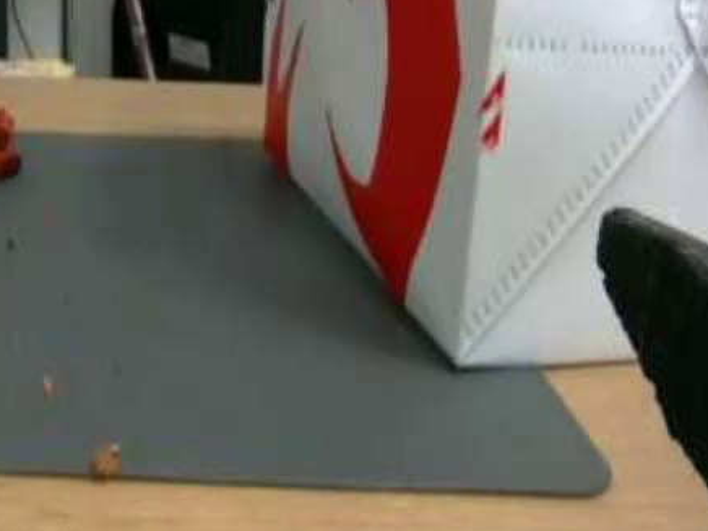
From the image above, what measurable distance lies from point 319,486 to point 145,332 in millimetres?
106

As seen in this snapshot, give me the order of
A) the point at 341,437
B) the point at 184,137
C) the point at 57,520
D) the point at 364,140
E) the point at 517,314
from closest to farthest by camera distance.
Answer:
the point at 57,520 → the point at 341,437 → the point at 517,314 → the point at 364,140 → the point at 184,137

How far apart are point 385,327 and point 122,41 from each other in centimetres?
243.9

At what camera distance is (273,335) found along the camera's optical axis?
1.078 ft

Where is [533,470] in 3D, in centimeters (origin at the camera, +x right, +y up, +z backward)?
(5.5, -4.8, -27.0)

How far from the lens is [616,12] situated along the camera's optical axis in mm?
309

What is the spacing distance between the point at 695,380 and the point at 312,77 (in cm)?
34.5

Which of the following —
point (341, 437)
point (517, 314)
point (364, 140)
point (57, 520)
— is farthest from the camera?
point (364, 140)

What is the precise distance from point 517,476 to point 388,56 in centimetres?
15.3

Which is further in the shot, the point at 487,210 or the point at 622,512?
the point at 487,210

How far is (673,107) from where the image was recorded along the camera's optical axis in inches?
12.89

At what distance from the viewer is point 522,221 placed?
314 mm

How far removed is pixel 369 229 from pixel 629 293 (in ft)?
0.86

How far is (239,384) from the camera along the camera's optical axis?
29.3 cm

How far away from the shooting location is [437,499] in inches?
9.90

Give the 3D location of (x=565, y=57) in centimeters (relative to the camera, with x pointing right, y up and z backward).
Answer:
(7.6, 5.8, -30.5)

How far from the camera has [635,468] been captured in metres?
0.28

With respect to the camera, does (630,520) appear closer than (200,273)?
Yes

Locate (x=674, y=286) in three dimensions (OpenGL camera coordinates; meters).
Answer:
(0.041, -0.002, -0.113)

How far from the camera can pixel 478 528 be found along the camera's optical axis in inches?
9.53

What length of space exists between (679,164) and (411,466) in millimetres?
151

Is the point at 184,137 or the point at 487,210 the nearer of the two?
the point at 487,210

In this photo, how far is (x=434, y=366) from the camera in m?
0.32
